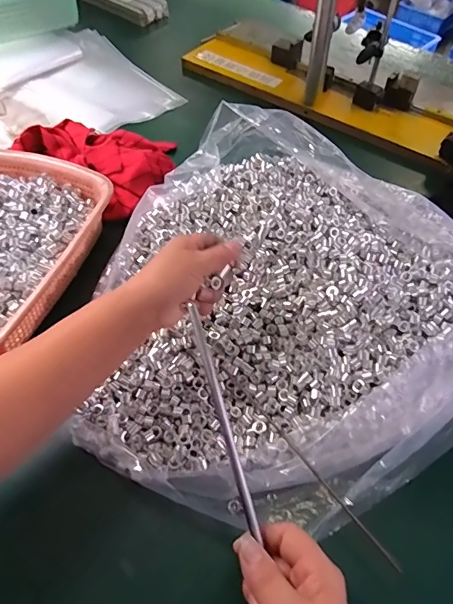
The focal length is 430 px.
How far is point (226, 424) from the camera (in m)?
0.340
